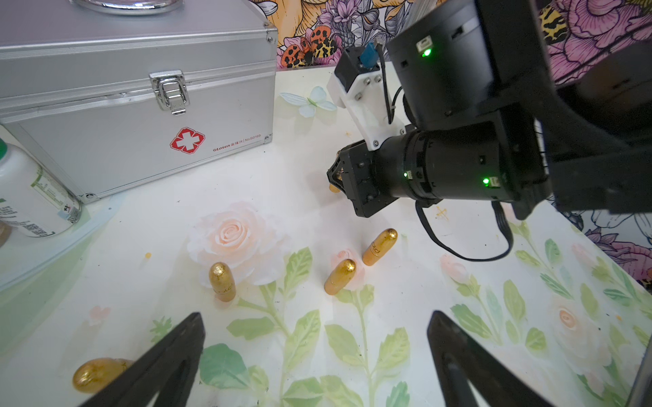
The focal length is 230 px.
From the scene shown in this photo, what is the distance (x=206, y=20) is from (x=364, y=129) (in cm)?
19.9

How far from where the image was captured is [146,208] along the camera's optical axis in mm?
286

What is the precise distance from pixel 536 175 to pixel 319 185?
261 millimetres

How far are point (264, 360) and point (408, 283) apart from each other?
0.636 feet

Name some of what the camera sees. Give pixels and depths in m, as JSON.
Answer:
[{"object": "gold capsules", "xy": [340, 277], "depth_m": 0.232}]

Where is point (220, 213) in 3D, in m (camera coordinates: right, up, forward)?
(-0.130, -0.021, 0.303)

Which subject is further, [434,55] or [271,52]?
[271,52]

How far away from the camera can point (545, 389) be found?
26.5 centimetres

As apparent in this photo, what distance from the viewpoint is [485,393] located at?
0.222ft

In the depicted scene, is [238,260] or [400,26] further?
[400,26]

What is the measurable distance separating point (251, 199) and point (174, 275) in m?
0.125

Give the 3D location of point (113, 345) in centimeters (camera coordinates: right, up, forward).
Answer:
(-18.7, -12.8, 20.9)

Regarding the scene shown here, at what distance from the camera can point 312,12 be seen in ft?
1.665

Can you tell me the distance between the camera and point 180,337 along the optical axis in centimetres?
7.7

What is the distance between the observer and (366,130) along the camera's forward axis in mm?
228

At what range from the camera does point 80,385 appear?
5.58 inches

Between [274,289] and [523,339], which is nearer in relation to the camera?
[274,289]

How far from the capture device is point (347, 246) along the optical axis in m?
0.315
